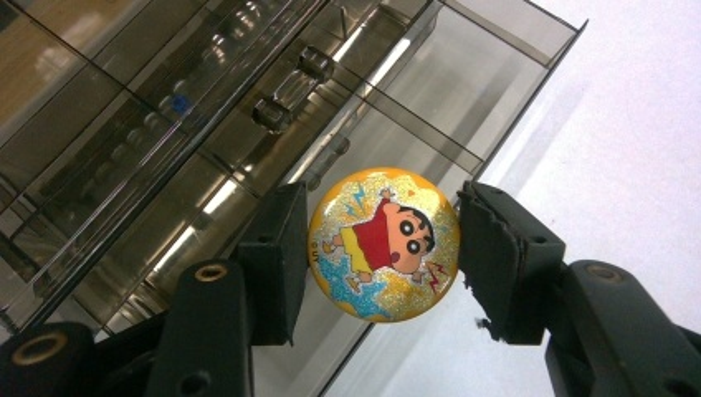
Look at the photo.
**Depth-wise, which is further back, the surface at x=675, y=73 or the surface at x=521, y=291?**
surface at x=675, y=73

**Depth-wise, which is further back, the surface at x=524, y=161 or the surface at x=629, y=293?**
surface at x=524, y=161

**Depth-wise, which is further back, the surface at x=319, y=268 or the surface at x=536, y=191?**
surface at x=536, y=191

